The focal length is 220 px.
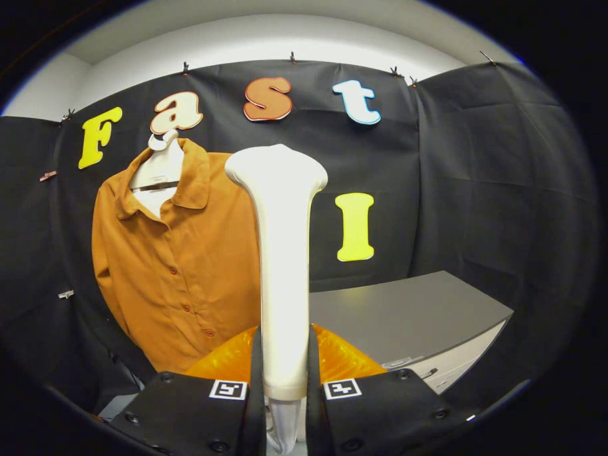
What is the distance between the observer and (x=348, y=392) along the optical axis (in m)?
0.057

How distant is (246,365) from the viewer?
8.2cm

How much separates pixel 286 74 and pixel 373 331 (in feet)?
3.512

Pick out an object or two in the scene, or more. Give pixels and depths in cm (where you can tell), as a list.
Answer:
- grey table [409, 318]: 37.3 cm
- orange-brown buttoned shirt [176, 251]: 36.0 cm
- white garment steamer [282, 265]: 12.2 cm
- pale hanger [159, 165]

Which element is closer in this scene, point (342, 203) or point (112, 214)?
point (112, 214)

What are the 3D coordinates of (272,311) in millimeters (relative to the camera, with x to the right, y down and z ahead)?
(-17, 54, 115)

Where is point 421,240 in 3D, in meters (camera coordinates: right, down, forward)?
(0.551, 0.063, 0.912)

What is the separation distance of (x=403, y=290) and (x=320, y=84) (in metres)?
0.937

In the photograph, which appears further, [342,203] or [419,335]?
[342,203]

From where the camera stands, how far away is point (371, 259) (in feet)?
2.970

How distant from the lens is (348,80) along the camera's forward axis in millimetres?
758

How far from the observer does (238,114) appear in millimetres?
720

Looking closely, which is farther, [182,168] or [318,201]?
[318,201]

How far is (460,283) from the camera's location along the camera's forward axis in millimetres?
463

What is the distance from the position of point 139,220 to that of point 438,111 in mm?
1222

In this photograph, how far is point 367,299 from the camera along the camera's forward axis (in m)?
0.476

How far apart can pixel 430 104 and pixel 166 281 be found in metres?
1.292

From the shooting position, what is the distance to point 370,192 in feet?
2.802
